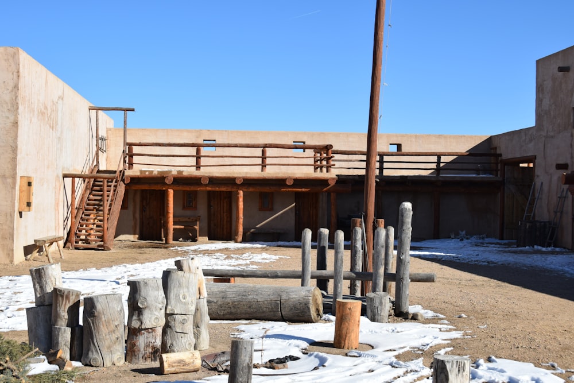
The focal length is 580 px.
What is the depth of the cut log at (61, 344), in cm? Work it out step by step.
Edge pixels: (65, 326), (64, 358)
Physical span: about 33.6 cm
Span in the image = sqrt((65 - 64)^2 + (358 - 326)^2) = 32 px
Distance = focal length * physical span / span in the image = 580 * 33.6 / 32 = 609.0 cm
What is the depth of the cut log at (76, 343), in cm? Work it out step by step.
Edge pixels: (77, 325), (76, 361)
Physical span: about 38.5 cm
Span in the image = sqrt((77 - 76)^2 + (361 - 325)^2) = 36 px
Distance = focal length * physical span / span in the image = 580 * 38.5 / 36 = 620.3 cm
